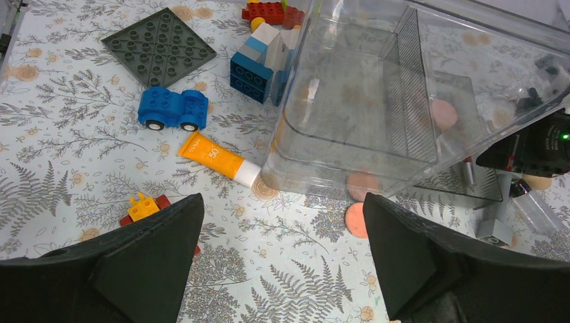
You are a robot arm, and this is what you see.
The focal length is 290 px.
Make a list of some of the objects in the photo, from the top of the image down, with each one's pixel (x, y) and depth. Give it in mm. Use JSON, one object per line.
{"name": "blue toy brick", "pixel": [254, 43], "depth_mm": 441}
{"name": "gray plastic block", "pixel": [160, 49], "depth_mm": 467}
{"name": "gray plastic block", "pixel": [247, 51], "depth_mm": 432}
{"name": "blue toy brick", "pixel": [248, 77], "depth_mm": 433}
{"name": "clear plastic container", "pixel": [393, 95], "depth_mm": 217}
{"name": "blue toy car", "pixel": [159, 108], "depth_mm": 399}
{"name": "pink round disc", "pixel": [444, 116], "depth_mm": 230}
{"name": "orange sunscreen tube", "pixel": [198, 148], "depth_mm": 408}
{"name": "pink round disc", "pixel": [358, 184], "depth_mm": 373}
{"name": "clear plastic bottle", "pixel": [539, 217], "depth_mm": 468}
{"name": "pink round disc", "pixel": [354, 219], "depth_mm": 426}
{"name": "gray plastic block", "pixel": [494, 232], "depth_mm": 432}

